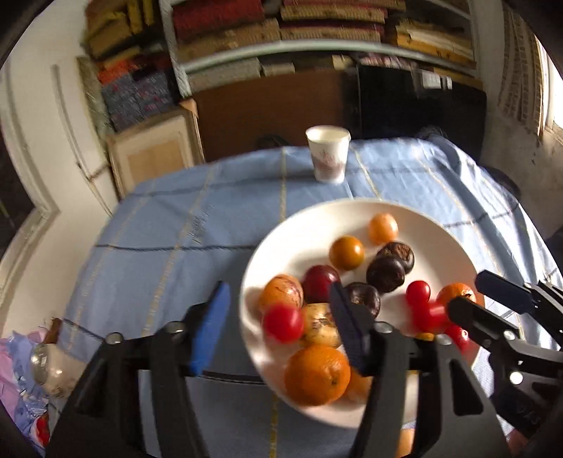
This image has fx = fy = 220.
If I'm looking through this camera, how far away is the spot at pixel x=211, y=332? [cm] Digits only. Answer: 8.1
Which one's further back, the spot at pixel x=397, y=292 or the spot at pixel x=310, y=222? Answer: spot at pixel x=310, y=222
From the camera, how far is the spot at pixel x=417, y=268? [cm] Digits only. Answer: 21.4
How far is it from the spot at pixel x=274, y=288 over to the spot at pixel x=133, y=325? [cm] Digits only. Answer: 19.8
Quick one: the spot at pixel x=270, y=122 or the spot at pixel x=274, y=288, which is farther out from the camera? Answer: spot at pixel x=270, y=122
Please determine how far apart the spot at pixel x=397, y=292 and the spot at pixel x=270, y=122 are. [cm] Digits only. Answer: 107.2
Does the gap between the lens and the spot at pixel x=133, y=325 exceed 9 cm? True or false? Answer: True.
